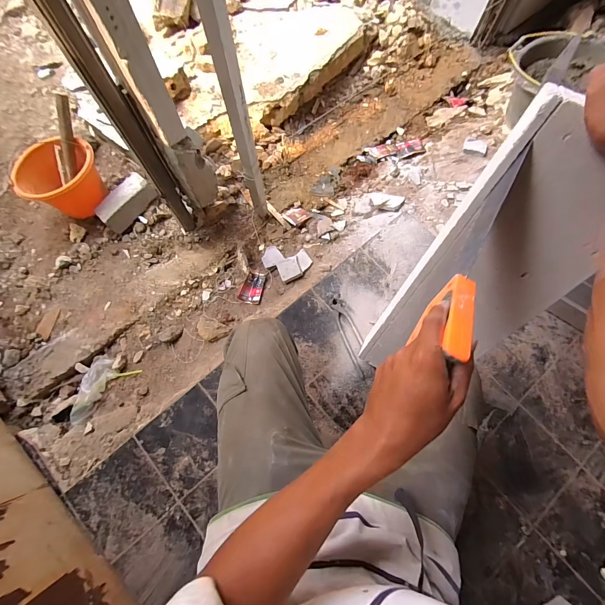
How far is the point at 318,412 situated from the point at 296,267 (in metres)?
0.451

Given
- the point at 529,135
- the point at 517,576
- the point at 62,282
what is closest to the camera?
the point at 529,135

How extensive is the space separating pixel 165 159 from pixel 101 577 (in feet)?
3.185

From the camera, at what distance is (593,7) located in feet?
4.341

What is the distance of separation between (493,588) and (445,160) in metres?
1.234

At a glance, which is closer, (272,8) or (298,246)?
(298,246)

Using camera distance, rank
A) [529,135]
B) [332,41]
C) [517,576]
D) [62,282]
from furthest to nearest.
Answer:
[332,41]
[62,282]
[517,576]
[529,135]

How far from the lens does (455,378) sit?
27.7 centimetres

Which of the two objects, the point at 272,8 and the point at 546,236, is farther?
the point at 272,8

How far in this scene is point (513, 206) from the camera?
16.76 inches

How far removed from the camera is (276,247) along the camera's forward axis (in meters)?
1.053

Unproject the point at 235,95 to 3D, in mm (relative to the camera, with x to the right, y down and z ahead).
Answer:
(-139, -431, 655)

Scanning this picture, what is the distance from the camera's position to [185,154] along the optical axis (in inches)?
29.78

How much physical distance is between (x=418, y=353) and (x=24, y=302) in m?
1.239

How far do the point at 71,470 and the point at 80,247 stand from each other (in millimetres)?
703

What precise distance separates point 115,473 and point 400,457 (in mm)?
759

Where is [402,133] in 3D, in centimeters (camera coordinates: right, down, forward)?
(39.3, -66.1, 122.7)

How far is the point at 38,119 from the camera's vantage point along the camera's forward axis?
47.67 inches

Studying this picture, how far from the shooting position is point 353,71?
1.267 meters

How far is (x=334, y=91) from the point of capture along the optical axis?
125.1cm

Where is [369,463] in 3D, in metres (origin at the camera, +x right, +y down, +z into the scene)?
(0.060, 0.145, 0.268)

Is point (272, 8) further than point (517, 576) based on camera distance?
Yes

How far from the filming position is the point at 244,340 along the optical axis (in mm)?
556
